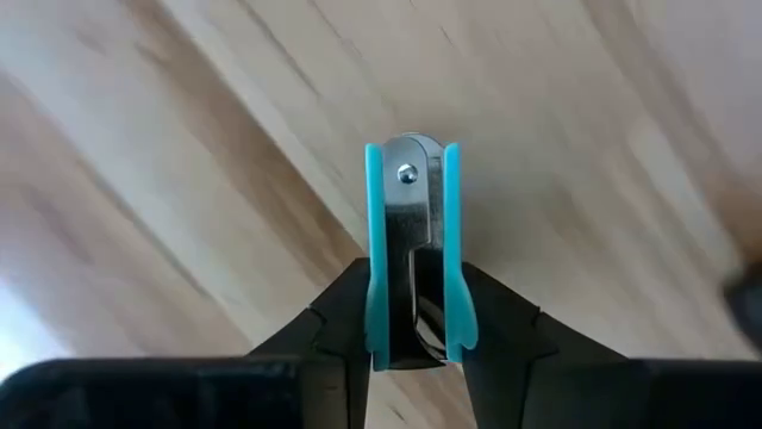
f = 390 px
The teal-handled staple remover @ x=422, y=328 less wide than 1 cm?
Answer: no
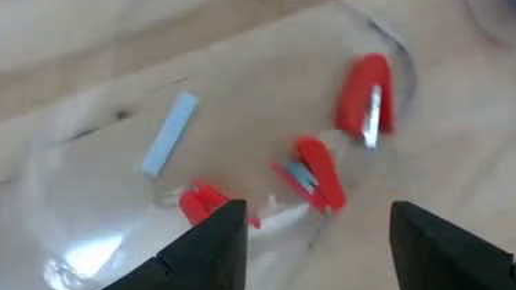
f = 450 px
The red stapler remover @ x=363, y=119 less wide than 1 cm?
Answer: no
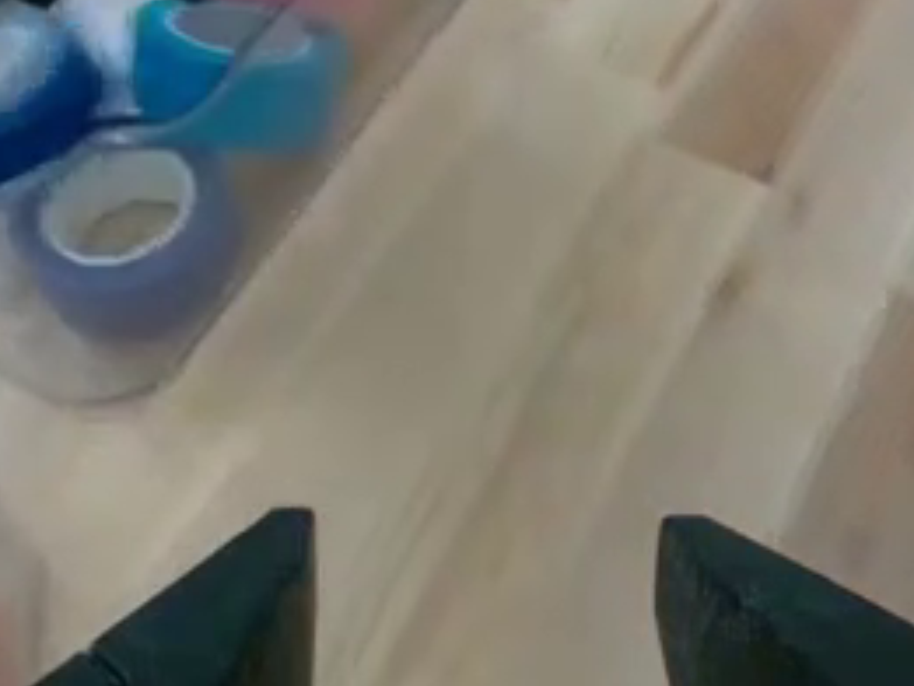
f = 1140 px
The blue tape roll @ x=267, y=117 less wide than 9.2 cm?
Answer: yes
